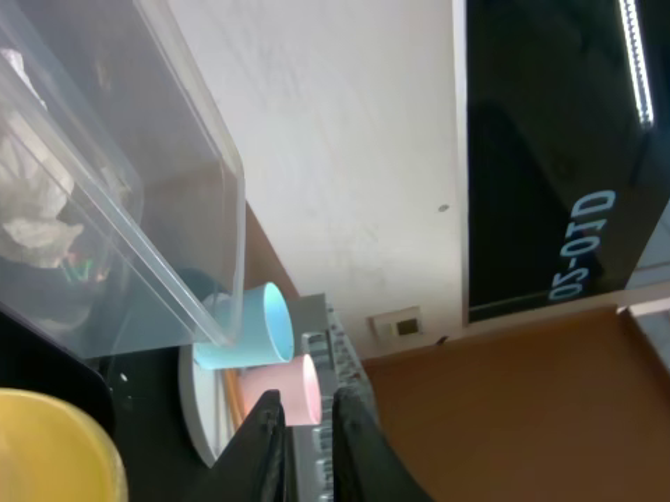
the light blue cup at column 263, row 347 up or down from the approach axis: Down.
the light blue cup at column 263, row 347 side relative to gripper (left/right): Left.
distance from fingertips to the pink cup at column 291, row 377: 15 inches.
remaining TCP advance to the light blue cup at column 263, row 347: 10 inches.
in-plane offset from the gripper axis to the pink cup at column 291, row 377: Left: 1 inch, then down: 10 inches.
